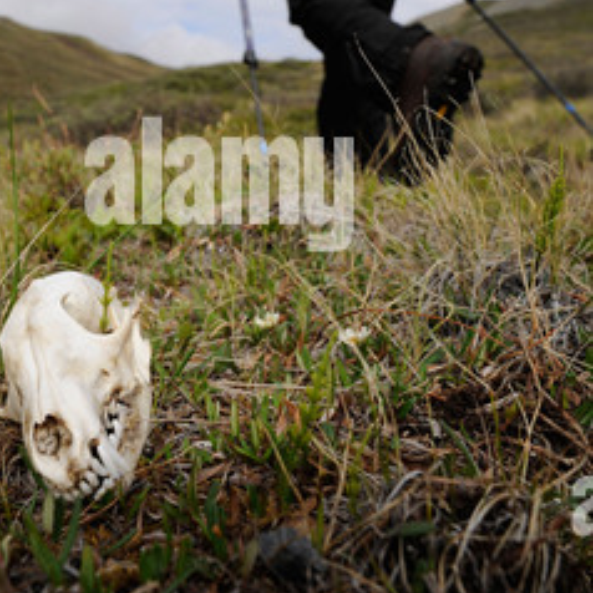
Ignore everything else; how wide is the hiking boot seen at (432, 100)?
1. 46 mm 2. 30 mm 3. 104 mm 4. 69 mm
3. 104 mm
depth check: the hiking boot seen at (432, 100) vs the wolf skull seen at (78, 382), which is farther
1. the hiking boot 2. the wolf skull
1. the hiking boot
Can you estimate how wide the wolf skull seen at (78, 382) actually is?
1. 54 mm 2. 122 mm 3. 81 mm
2. 122 mm
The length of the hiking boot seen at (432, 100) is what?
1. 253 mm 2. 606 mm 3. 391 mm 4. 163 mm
1. 253 mm
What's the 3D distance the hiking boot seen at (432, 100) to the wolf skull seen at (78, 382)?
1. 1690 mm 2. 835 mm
2. 835 mm
